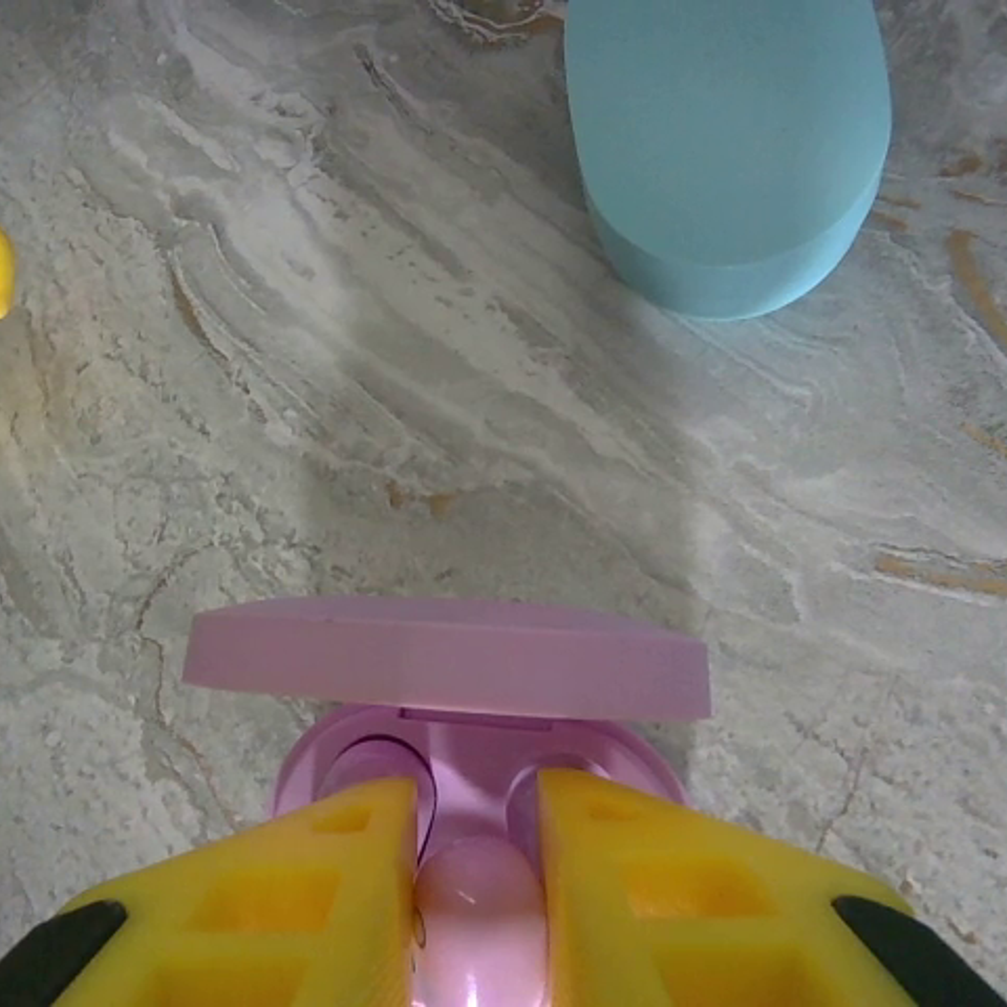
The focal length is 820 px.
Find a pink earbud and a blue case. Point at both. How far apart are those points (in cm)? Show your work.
Pink earbud: at (479, 903), depth ≈ 8.2 cm
Blue case: at (731, 147), depth ≈ 10.4 cm
Difference across the image ≈ 9.2 cm
Depth difference = 10.4 - 8.2 = 2.2 cm
Distance = √(difference across the image² + depth difference²) = √(9.2² + 2.2²) = 9.5 cm
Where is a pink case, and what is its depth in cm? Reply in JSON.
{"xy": [447, 651], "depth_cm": 7.3}
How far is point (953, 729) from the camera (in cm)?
10.8
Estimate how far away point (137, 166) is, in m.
0.17
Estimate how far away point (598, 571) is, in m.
0.12
